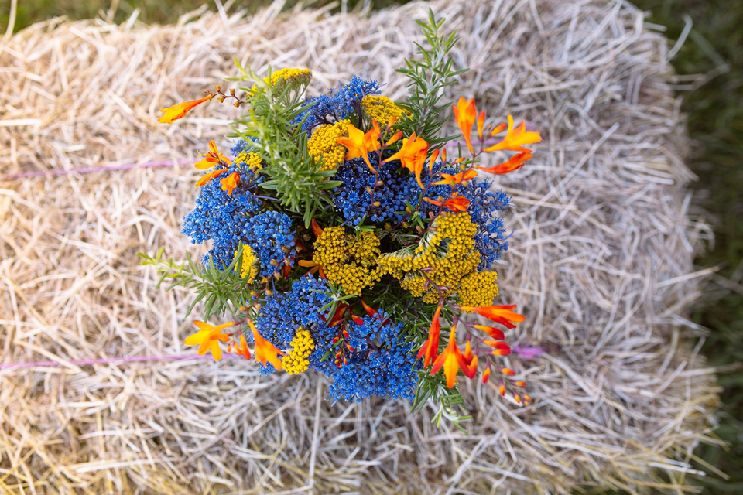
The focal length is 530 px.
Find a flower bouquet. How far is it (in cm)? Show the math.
Position in the image: (354, 235)
Edges: (236, 80), (518, 402)
Size in pixels = sqrt((518 - 236)^2 + (402 - 80)^2) = 428 px
Physical size: about 30.9 cm
Distance from the camera = focal length * physical size / size in pixels = 530 * 30.9 / 428 = 38.3 cm
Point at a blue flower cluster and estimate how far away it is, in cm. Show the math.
Position in the image: (364, 336)
Edges: (267, 300), (416, 385)
Size in pixels = sqrt((416 - 267)^2 + (385 - 300)^2) = 172 px
Physical size: about 12.4 cm
Distance from the camera = focal length * physical size / size in pixels = 530 * 12.4 / 172 = 38.2 cm
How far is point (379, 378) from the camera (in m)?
0.389
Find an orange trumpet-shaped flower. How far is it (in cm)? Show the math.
Position in the image: (431, 341)
Edges: (426, 366), (439, 304)
Size in pixels = sqrt((439 - 426)^2 + (366 - 304)^2) = 63 px
Physical size: about 4.2 cm
Distance from the camera = focal length * physical size / size in pixels = 530 * 4.2 / 63 = 35.3 cm
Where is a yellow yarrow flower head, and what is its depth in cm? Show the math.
Position in the image: (436, 257)
Edges: (401, 281), (477, 229)
Size in pixels = sqrt((477 - 401)^2 + (281 - 229)^2) = 92 px
Physical size: about 6.3 cm
Distance from the camera = focal length * physical size / size in pixels = 530 * 6.3 / 92 = 36.3 cm
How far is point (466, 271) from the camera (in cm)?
36.8
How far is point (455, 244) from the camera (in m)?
0.354
